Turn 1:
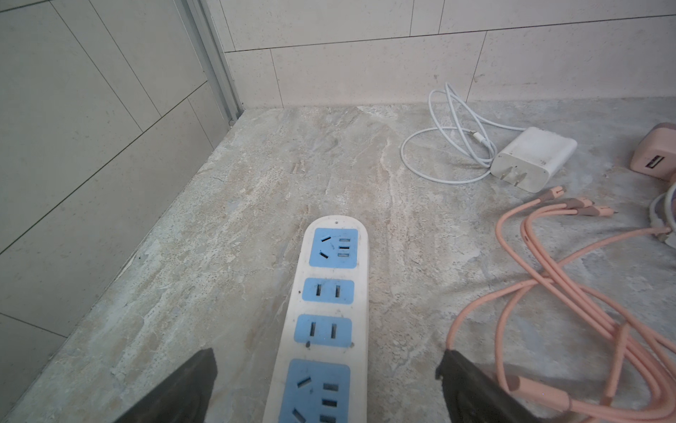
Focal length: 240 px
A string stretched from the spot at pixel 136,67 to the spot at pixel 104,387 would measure 0.333 meters.
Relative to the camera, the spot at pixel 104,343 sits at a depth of 0.174 meters.
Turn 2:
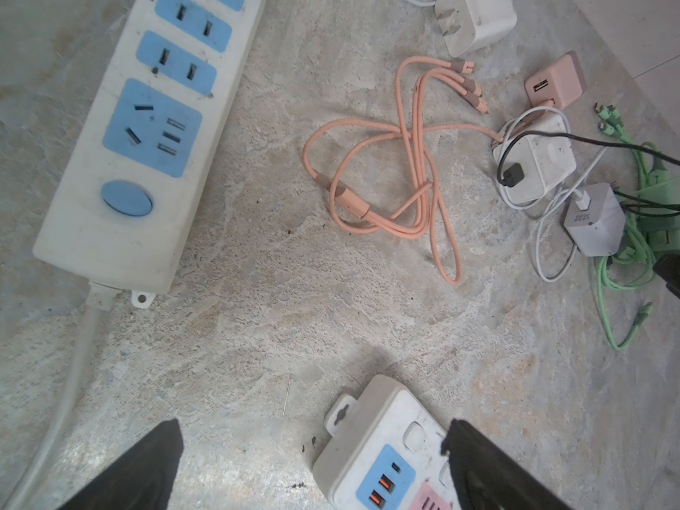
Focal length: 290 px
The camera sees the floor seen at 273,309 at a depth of 0.179 meters.
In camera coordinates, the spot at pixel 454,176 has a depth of 0.263 meters.
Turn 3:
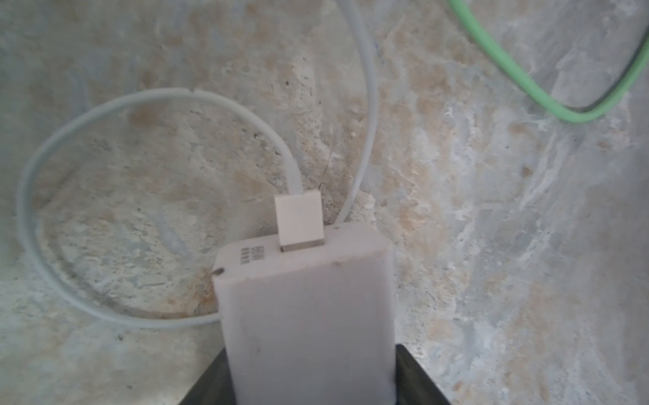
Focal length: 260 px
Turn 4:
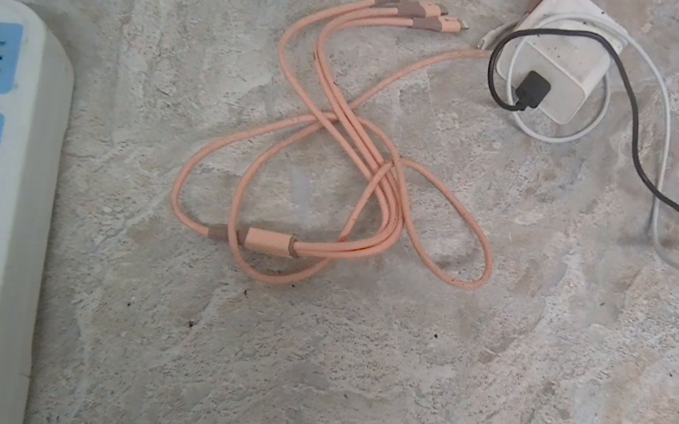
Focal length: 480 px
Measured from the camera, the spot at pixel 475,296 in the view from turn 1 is 0.177 meters away.
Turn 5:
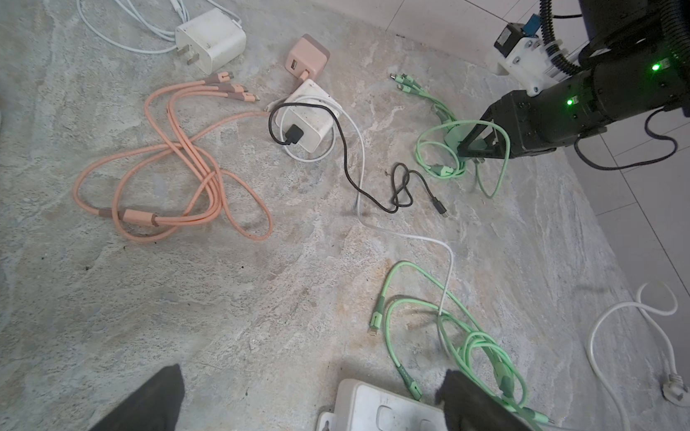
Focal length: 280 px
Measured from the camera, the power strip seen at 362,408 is 0.214 meters away.
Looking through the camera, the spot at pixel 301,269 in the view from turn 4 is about 0.235 meters away.
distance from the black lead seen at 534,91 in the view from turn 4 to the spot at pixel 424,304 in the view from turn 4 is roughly 0.131 meters
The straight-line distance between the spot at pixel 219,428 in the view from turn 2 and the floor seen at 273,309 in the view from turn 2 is 0.072 meters.
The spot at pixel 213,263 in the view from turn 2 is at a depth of 0.164 meters.
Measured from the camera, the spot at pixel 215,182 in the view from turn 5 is 0.236 meters away.
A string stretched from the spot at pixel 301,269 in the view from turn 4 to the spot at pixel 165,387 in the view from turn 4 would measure 0.073 meters.
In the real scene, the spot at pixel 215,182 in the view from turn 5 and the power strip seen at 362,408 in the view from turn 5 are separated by 0.210 meters, point to point.
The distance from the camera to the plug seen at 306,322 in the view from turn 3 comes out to 0.068 meters.
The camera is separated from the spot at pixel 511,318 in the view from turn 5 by 0.386 meters.
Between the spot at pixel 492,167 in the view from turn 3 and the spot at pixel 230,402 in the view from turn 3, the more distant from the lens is the spot at pixel 492,167 in the view from turn 3.
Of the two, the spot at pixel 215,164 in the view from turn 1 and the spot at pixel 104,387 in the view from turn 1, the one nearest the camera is the spot at pixel 104,387 in the view from turn 1.
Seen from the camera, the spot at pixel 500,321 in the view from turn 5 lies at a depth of 0.373 meters.
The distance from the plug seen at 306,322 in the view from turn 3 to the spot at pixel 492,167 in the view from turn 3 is 0.096 meters.
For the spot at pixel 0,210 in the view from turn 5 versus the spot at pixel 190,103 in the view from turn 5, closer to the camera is the spot at pixel 0,210 in the view from turn 5.
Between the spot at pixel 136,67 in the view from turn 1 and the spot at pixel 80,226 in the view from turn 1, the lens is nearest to the spot at pixel 80,226 in the view from turn 1.
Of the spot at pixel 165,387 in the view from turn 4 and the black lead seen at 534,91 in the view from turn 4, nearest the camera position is the spot at pixel 165,387 in the view from turn 4.
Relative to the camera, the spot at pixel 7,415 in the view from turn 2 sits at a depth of 0.116 meters.
